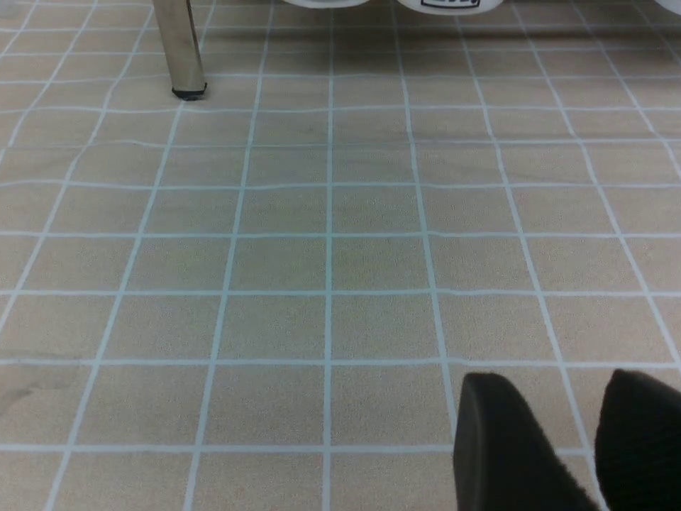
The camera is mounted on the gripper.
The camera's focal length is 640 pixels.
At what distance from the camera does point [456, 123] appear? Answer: I'd say 396 mm.
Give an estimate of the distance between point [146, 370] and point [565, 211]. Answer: roughly 222 mm
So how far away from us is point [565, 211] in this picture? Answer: Looks like 338 mm.
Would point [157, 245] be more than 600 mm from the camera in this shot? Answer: no
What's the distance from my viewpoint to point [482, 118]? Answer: Approximately 401 mm.
